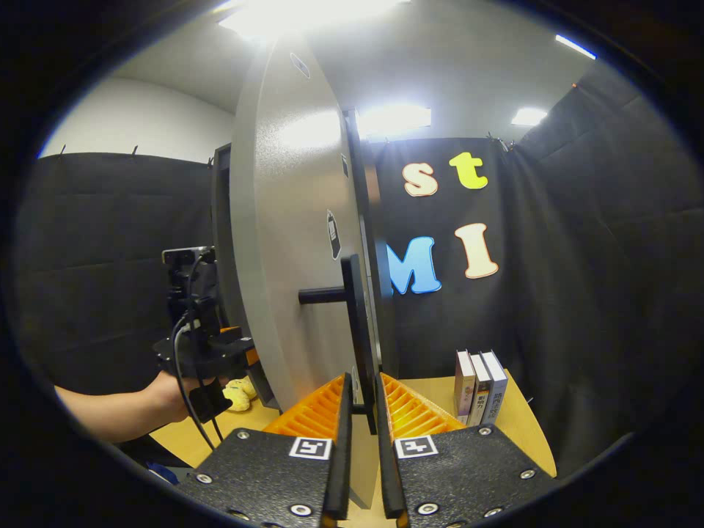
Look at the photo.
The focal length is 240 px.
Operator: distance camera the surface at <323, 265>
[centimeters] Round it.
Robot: 17
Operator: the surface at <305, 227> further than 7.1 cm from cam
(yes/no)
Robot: yes
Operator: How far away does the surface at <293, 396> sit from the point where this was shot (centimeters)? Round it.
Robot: 9
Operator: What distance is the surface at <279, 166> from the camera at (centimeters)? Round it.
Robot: 11
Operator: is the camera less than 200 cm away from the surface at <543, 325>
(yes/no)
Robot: yes
